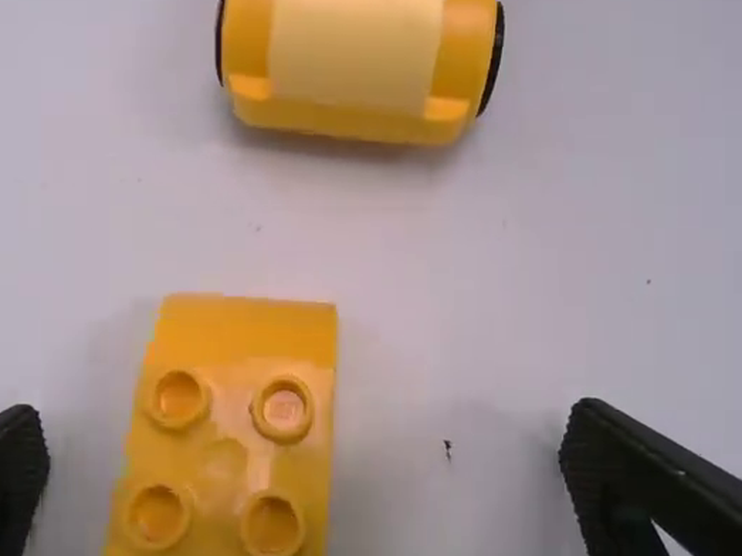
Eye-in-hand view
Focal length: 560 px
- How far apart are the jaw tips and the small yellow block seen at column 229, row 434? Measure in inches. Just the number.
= 0.7
